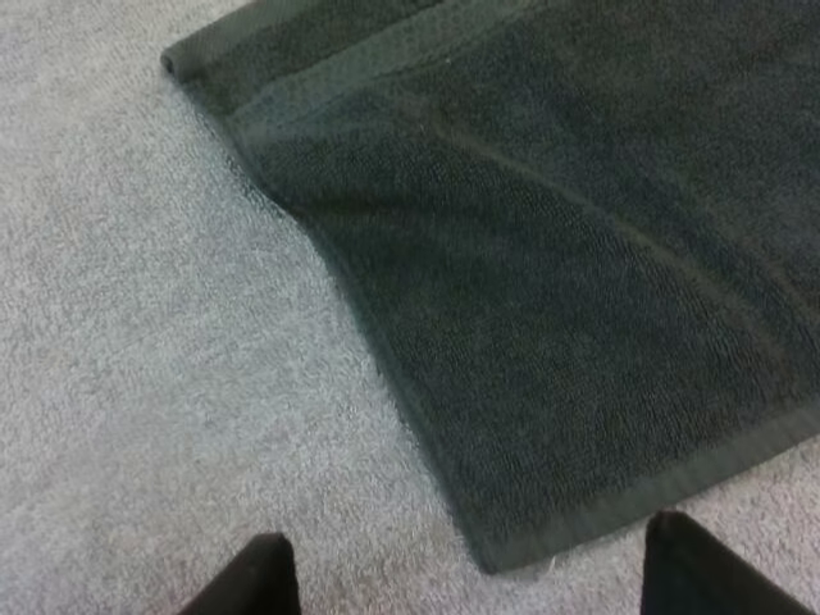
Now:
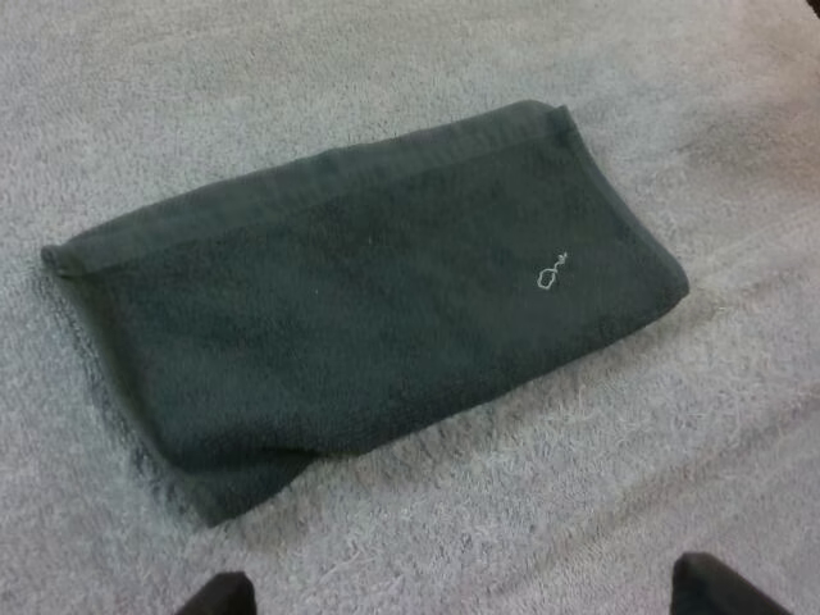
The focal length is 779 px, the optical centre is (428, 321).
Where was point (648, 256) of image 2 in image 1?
out of view
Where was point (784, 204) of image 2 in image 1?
out of view
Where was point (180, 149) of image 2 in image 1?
out of view
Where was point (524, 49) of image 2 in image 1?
out of view
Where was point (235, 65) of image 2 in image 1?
out of view
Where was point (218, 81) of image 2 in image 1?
out of view
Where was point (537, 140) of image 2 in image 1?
out of view
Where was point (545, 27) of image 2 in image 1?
out of view
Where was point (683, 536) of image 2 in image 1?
out of view
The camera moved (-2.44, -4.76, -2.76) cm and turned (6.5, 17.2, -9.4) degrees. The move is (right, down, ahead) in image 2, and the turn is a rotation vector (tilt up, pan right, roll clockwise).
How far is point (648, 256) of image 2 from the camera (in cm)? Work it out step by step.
In image 1: out of view, so can't triangulate
Estimated depth ≈ 39.7 cm
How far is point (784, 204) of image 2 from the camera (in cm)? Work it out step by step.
In image 1: out of view, so can't triangulate
Estimated depth ≈ 45.7 cm
